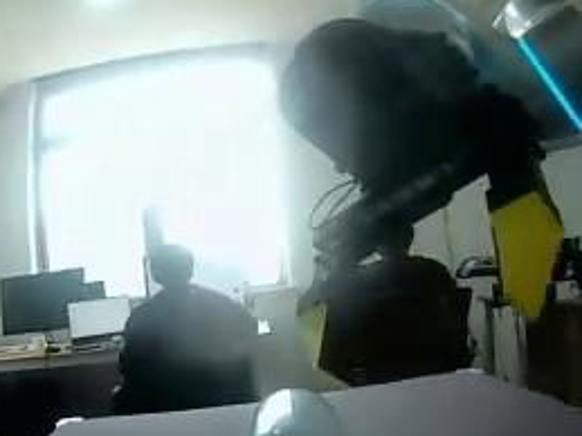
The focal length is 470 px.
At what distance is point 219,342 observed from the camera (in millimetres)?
1549

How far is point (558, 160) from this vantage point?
283.4 cm

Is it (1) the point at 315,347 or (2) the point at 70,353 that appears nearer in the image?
(1) the point at 315,347

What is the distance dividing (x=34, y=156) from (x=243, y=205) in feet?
4.802

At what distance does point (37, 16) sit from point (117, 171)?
3.706 ft

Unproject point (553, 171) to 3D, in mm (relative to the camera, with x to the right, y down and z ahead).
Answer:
(1736, -391, 2829)

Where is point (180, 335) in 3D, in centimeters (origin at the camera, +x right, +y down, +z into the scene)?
(-37.2, 38.7, 152.3)

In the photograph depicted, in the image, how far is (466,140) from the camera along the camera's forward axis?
0.216 metres

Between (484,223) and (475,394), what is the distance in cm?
271.4

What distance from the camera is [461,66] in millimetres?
275

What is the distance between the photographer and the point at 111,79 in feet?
9.587

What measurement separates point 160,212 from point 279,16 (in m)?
1.393

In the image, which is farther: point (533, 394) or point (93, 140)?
point (93, 140)

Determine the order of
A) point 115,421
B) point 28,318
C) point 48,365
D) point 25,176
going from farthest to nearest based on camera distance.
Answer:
point 25,176, point 28,318, point 48,365, point 115,421

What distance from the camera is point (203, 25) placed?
2.724 m

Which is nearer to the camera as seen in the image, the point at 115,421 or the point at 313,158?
the point at 115,421

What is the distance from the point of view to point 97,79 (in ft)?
9.573

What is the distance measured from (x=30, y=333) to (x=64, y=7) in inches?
71.84

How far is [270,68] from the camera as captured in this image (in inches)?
117.85

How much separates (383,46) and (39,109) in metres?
3.264

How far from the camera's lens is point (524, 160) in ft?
0.565

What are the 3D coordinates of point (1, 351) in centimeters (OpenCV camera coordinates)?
(-157.9, 63.6, 214.2)

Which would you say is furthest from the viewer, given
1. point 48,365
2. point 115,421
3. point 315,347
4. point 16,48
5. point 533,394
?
point 16,48
